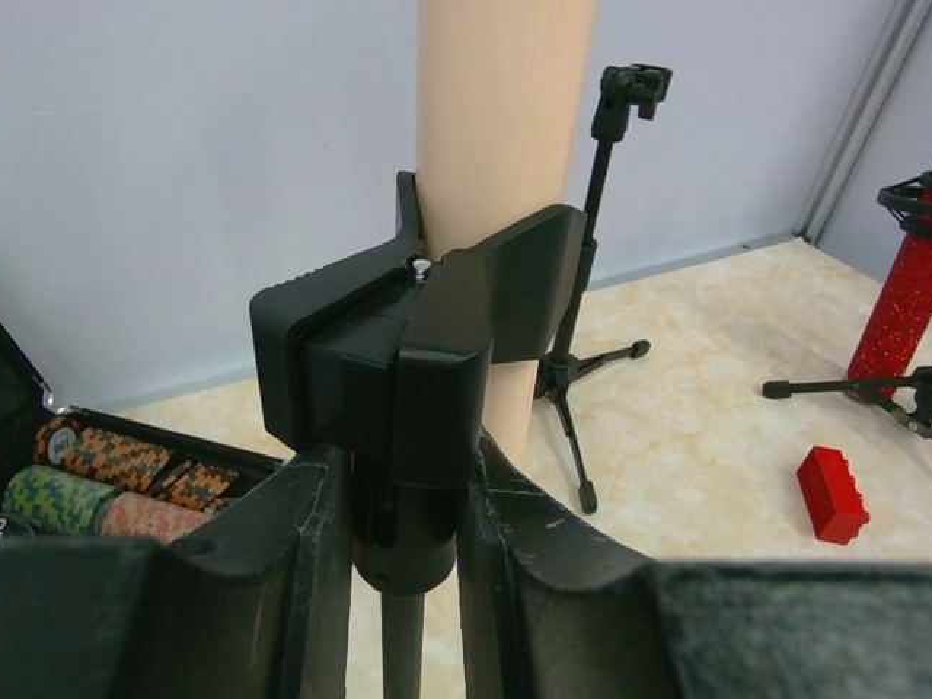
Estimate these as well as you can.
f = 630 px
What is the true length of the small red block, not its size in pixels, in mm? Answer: 67 mm
